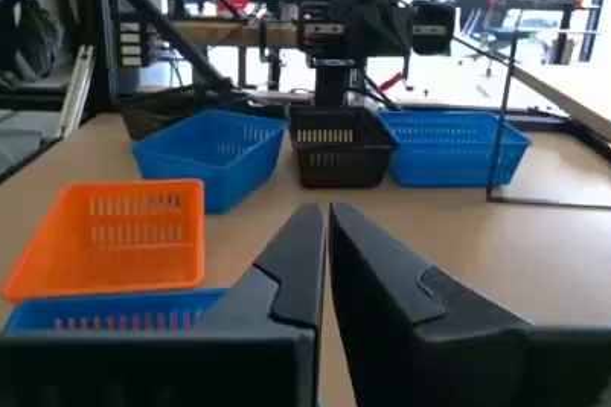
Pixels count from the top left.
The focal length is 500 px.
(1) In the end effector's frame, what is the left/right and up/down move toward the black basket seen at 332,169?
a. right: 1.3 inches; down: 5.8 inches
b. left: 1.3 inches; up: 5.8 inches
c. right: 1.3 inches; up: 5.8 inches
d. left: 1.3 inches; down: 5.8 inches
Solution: a.
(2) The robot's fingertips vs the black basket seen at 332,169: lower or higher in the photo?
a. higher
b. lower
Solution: b.
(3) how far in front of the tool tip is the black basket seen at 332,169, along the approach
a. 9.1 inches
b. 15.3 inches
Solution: b.
